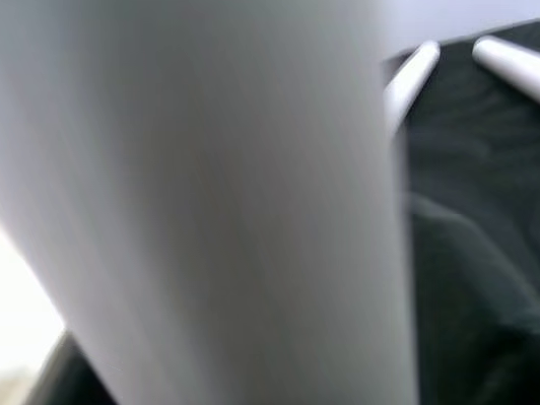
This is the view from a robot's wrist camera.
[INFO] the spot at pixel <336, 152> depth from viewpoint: 5 centimetres.
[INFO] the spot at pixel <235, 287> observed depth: 6 centimetres.
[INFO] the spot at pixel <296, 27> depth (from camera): 4 centimetres.
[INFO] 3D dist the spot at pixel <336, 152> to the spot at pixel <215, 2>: 2 centimetres.
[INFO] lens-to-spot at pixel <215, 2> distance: 4 centimetres.
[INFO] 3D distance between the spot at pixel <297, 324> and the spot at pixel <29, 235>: 4 centimetres.
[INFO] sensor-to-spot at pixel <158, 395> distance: 7 centimetres.
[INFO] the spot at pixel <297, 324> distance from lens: 6 centimetres.
